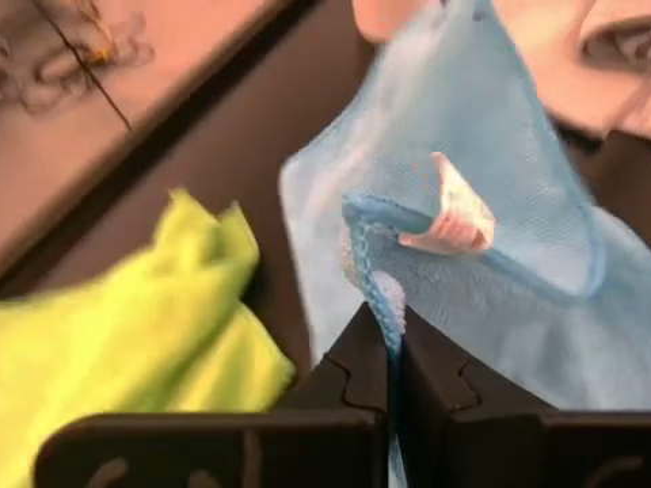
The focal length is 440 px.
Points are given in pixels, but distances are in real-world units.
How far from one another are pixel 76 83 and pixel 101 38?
1.013ft

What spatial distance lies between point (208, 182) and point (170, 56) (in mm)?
1905

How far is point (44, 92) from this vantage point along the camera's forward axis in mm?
2027

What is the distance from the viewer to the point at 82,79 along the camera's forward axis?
2027 mm

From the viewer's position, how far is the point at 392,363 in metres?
0.084

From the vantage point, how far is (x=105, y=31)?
2.184m

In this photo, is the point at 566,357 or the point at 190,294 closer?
the point at 566,357

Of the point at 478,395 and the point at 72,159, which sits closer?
the point at 478,395

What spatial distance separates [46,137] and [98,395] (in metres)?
1.968

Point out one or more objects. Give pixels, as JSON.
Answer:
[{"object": "white label", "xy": [457, 218]}]

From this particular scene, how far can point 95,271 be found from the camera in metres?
0.338

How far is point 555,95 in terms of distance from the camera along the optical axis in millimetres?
323

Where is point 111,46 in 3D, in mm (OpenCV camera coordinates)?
(-1007, -933, 2113)

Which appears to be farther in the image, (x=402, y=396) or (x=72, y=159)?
(x=72, y=159)

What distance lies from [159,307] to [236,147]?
0.554ft

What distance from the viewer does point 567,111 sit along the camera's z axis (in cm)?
31.3

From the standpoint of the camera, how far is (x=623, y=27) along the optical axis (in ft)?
1.034

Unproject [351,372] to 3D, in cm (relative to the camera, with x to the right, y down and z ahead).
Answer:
(0.4, 2.0, 6.9)
